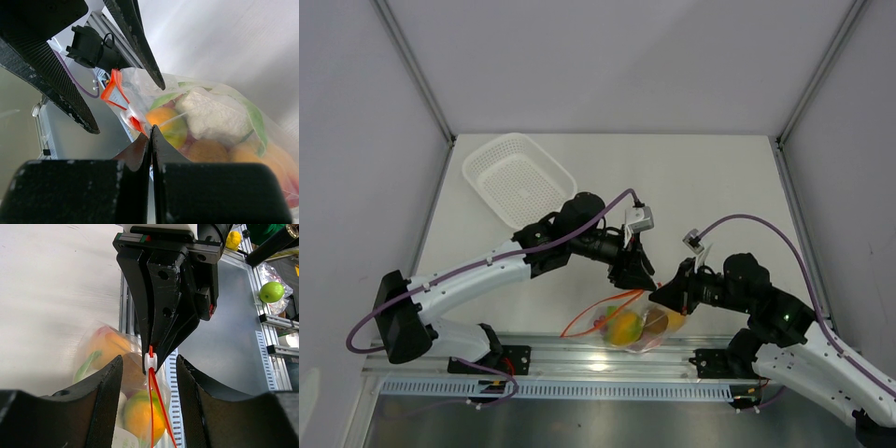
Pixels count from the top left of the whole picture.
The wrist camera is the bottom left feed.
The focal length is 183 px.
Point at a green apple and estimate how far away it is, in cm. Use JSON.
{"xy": [271, 291], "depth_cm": 68.3}
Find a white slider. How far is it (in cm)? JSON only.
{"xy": [150, 360], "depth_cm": 17.6}
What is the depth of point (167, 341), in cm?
18.1
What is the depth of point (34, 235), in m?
0.41
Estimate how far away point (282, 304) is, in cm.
94.5
